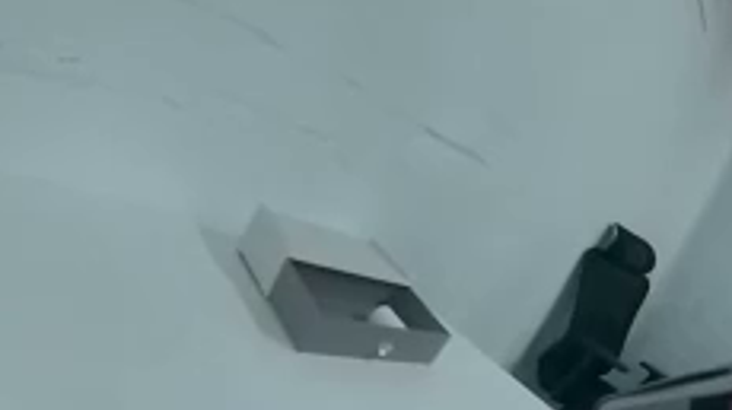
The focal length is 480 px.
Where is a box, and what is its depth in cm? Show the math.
Position in the image: (338, 300)
Opposite edges: (248, 267), (447, 332)
Apparent size = sqrt((447 - 248)^2 + (332 - 267)^2) = 209 px
Actual size ≈ 28.7 cm
Depth = focal length * actual size / apparent size = 480 * 28.7 / 209 = 65.9 cm
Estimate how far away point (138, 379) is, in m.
0.352
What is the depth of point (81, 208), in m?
0.533
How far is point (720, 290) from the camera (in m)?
1.821
